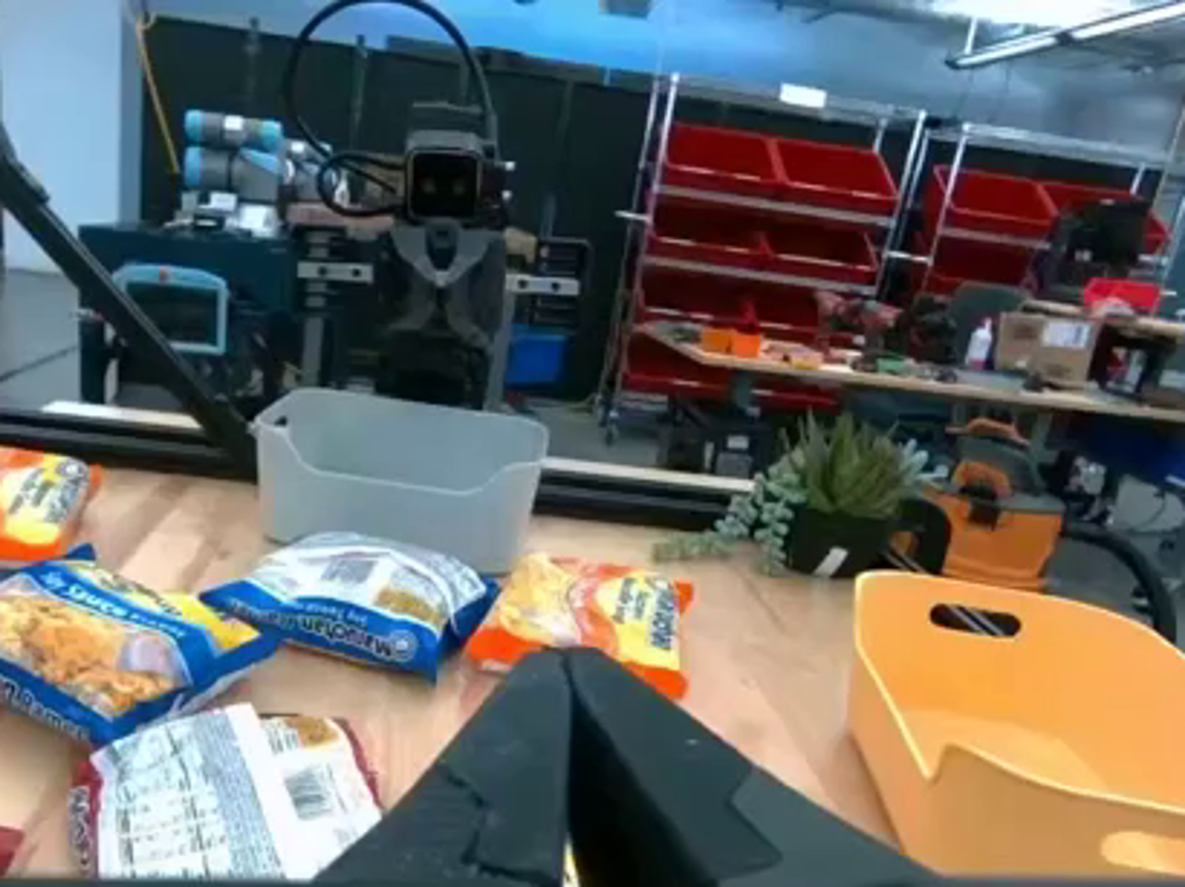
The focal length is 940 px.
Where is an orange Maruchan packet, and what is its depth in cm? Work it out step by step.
Location: (570, 602)
Opposite edges: (494, 605), (679, 637)
Span in pixels = sqrt((679 - 494)**2 + (637 - 605)**2) = 188 px
Actual span ~ 10.0 cm
Depth = focal length * actual span / span in pixels = 940 * 10.0 / 188 = 50.0 cm
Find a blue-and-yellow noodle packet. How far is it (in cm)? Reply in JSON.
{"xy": [102, 654], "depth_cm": 38.5}
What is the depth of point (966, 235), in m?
4.358
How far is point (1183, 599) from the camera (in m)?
3.308
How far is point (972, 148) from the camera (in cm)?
433.4
